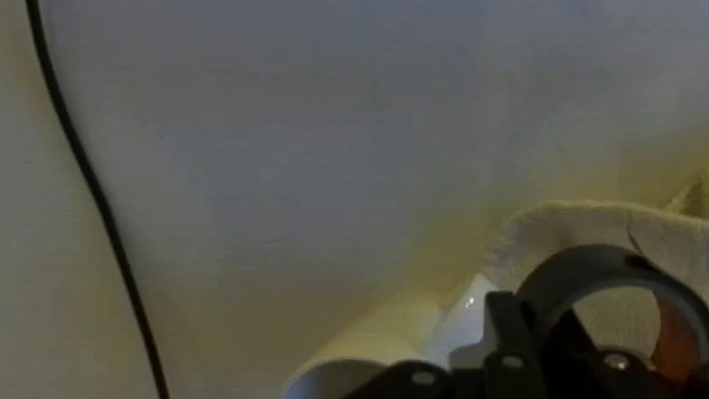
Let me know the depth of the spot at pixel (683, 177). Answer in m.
0.286
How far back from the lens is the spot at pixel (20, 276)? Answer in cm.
43.8
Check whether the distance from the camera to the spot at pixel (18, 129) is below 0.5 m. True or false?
True
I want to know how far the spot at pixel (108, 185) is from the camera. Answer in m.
0.399
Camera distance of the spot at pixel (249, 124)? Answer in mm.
359
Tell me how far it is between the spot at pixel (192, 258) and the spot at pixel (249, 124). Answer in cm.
9.4
